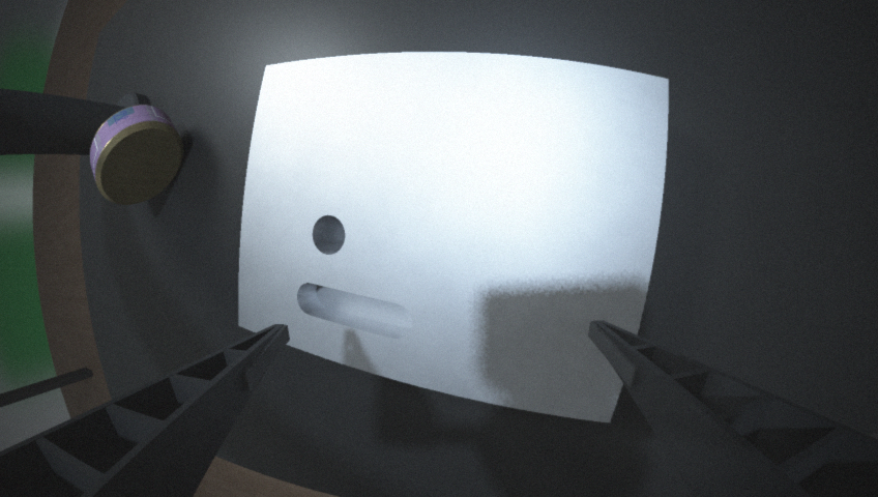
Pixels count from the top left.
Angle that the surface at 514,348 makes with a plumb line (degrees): 90
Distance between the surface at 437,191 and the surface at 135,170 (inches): 10.0
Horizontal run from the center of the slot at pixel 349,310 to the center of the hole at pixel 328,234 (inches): 1.5
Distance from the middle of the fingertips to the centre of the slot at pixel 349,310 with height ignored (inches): 2.1
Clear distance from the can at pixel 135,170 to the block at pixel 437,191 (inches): 4.7
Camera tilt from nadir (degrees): 16
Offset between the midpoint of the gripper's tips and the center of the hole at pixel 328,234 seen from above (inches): 2.8
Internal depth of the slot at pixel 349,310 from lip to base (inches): 0.7
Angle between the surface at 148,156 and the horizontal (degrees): 90
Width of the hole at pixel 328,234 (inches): 0.7
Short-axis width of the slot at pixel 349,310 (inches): 0.7
